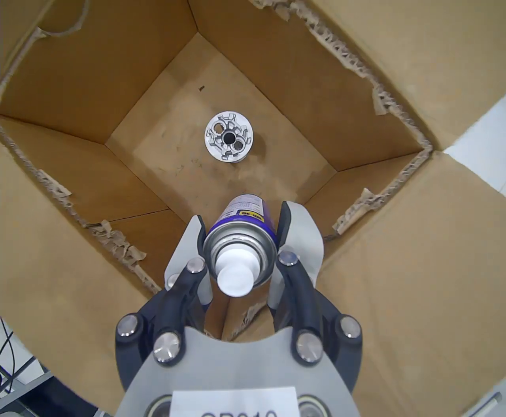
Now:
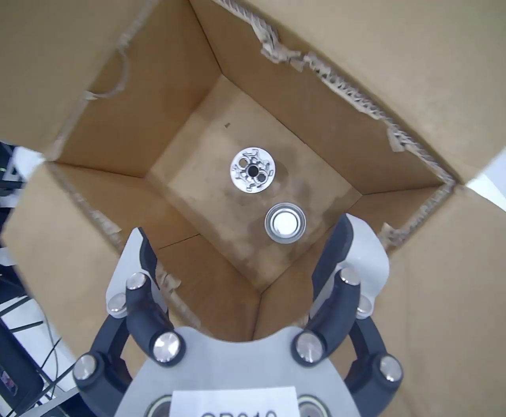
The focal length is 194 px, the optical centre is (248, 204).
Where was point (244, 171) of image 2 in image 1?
[220, 137]
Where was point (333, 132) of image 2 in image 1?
[315, 97]
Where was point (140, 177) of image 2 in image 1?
[101, 143]
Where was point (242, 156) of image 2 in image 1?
[218, 120]
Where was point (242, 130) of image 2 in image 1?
[218, 95]
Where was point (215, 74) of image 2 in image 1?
[190, 29]
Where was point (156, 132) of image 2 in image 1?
[118, 90]
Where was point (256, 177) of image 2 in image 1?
[232, 145]
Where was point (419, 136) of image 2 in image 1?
[403, 98]
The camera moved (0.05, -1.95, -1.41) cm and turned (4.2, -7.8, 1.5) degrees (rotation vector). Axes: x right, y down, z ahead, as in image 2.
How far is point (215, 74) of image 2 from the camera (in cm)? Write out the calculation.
Same point in image 1: (190, 29)
Lens distortion: too large to triangulate
Depth by eye: about 30.3 cm
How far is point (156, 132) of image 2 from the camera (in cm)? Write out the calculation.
Same point in image 1: (118, 90)
Lens distortion: too large to triangulate
Depth by eye: about 29.4 cm
